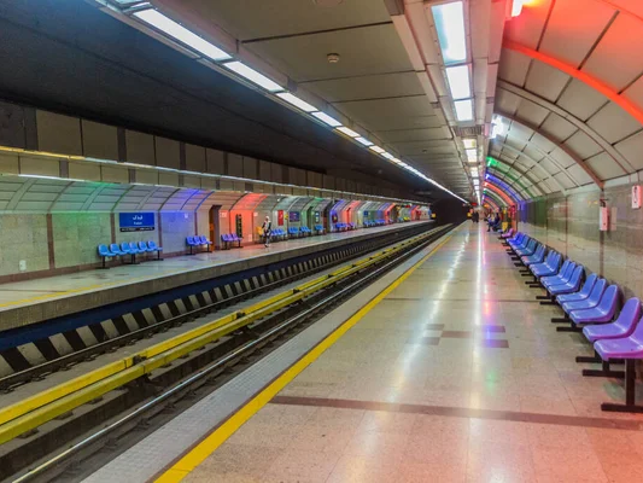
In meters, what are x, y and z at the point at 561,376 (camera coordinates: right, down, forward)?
(2.36, 1.32, 4.54)

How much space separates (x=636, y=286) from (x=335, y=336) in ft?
11.7

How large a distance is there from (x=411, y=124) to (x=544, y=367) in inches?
175

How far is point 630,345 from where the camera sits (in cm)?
389

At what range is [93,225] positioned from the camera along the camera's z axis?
12.5 meters

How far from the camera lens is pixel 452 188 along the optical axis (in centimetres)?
2942

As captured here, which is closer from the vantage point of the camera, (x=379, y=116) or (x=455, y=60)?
(x=455, y=60)

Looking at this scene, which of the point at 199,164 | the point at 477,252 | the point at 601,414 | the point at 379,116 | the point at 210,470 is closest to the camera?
the point at 210,470

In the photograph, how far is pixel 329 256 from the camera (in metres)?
20.9

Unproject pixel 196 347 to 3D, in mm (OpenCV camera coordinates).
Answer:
(-1487, 1253, 5581)

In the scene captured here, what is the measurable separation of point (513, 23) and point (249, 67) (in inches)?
92.1

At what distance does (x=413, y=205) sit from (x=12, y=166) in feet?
184

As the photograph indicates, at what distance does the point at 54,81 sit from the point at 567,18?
5.51 meters

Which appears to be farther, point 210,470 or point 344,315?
point 344,315

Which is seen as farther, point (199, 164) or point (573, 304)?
point (199, 164)

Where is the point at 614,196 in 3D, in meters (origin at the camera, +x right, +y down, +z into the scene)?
(3.59, -0.55, 5.65)

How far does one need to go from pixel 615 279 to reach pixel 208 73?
18.1 feet

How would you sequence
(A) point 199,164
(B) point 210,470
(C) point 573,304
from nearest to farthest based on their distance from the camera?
(B) point 210,470, (C) point 573,304, (A) point 199,164

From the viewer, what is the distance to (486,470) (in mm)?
2921

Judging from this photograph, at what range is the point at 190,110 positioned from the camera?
25.0 ft

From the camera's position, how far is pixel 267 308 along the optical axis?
7.74m

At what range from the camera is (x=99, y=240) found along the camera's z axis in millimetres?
12706

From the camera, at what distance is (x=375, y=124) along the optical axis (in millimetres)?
7681
